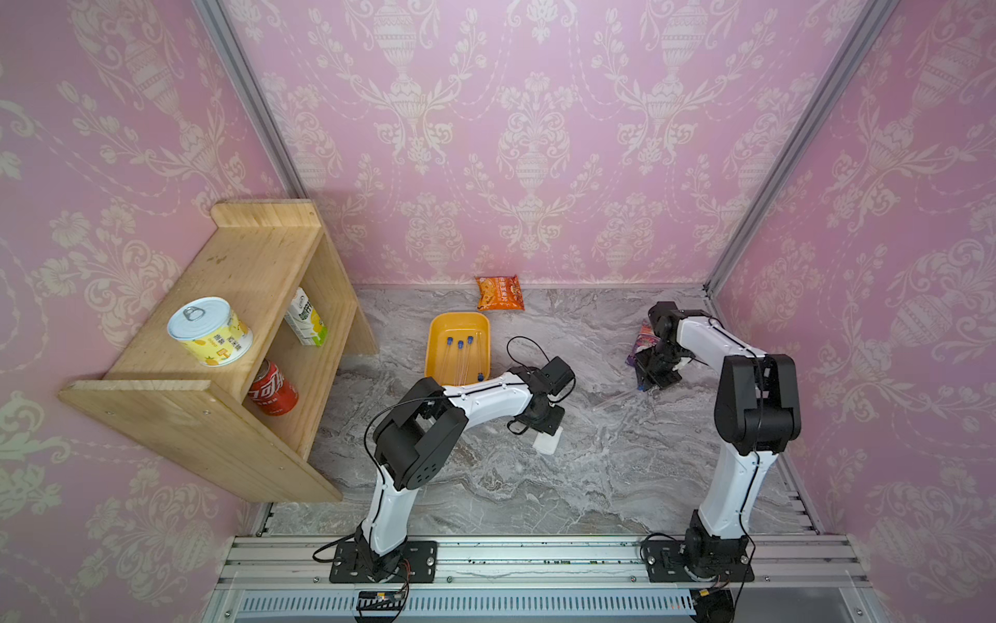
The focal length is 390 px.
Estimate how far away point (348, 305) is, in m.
0.904
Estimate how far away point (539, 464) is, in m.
0.880
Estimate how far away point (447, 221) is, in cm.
107.7
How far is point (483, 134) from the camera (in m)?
0.891
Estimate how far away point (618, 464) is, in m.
0.875
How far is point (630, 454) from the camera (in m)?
0.894
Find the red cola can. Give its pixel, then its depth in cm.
(269, 390), 66.2 cm
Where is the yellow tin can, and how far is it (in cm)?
(230, 339), 52.7 cm
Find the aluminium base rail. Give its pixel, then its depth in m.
(607, 573), 0.744 m
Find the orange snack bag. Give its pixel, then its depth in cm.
(503, 292), 116.6 cm
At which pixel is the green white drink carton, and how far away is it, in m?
(310, 330), 0.787 m
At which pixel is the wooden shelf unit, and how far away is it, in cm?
(231, 375), 53.1 cm
